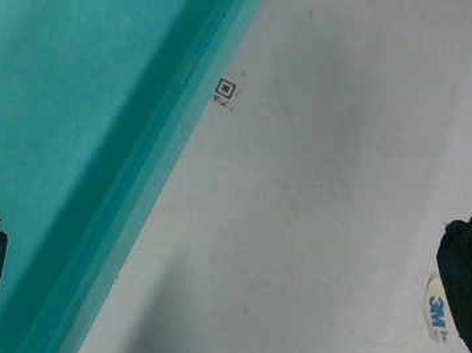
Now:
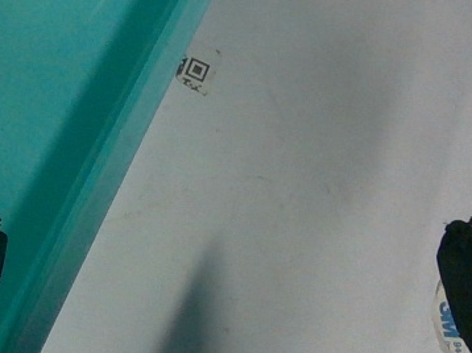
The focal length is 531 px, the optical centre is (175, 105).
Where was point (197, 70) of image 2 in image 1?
[225, 89]
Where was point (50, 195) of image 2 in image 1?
[99, 189]
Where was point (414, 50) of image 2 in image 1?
[411, 77]
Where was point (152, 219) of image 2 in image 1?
[184, 212]
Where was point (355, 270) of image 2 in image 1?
[356, 264]
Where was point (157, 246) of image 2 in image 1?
[188, 236]
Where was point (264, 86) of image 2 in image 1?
[281, 103]
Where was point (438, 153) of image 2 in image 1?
[430, 167]
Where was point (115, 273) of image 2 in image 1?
[152, 256]
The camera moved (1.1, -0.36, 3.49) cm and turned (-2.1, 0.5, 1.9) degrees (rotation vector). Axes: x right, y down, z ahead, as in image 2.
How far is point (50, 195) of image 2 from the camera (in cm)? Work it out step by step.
Match in image 1: (99, 189)
Lens distortion: small
With the camera's turn undone = (99, 189) rotated by (2.1, -0.5, -1.9) degrees = (97, 172)
Shift in x = 97 - 50 = 47 px
Pixels from centre = 97 - 175 = -78 px
Depth = (focal length * move right - pixels from centre * move ahead) / shift = (531 * 1.1 - (-78) * 3.49) / 47 = (584.1 - (-272.22)) / 47 = 856.32 / 47 = 18.2 cm
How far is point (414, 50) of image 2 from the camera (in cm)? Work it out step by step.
Match in image 1: (411, 77)
Lens distortion: small
With the camera's turn undone = (411, 77) rotated by (2.1, -0.5, -1.9) degrees = (405, 50)
Shift in x = 405 - 414 = -9 px, too small to triangulate
Estimated depth ~ 23.3 cm
